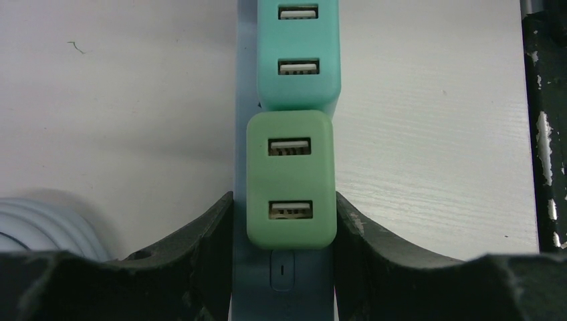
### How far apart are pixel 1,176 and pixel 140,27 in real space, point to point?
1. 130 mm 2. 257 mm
1

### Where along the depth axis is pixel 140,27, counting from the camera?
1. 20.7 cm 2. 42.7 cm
1

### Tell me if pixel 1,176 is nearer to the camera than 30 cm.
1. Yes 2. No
1

